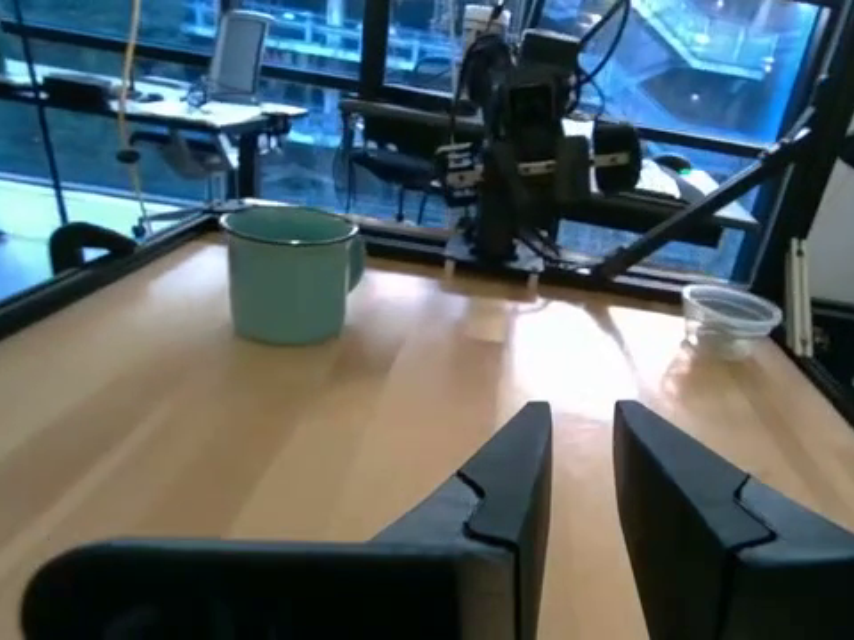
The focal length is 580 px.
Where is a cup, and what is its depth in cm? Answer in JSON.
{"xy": [298, 251], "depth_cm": 45.6}
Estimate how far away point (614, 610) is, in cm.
30.0
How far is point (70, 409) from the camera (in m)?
0.373
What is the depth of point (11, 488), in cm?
30.8
